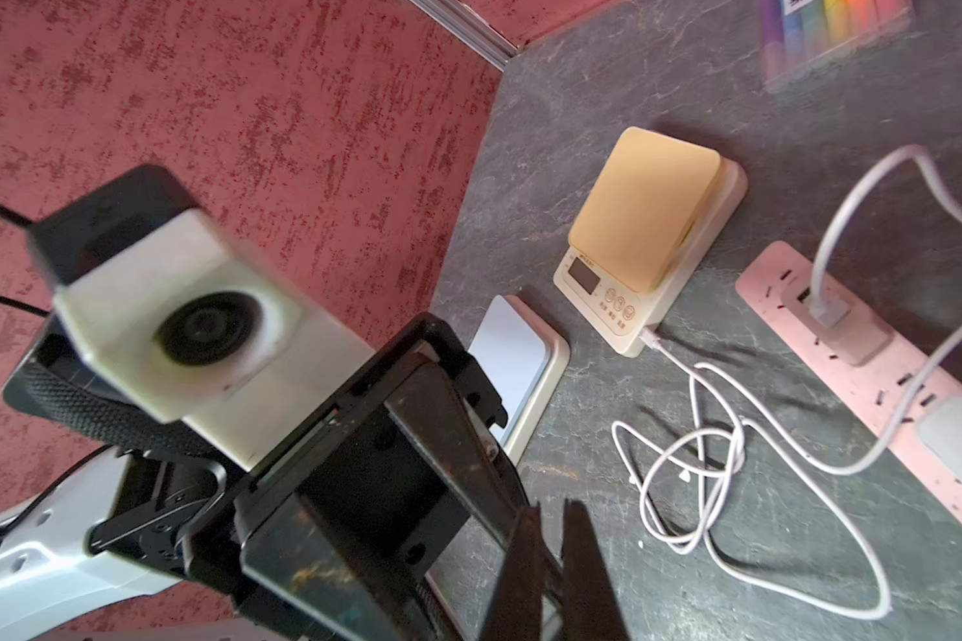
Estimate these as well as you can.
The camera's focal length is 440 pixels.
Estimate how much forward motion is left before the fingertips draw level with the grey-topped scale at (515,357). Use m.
0.324 m

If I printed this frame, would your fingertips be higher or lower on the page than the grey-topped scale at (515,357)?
Lower

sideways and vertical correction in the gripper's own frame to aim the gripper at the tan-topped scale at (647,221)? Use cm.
Right by 9.0 cm / down by 3.6 cm

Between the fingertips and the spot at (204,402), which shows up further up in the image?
The spot at (204,402)

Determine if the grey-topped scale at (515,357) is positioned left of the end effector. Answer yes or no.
Yes

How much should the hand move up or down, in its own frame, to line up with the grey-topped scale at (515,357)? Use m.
Down by 0.184 m

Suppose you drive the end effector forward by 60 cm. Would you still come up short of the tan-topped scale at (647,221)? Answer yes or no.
No

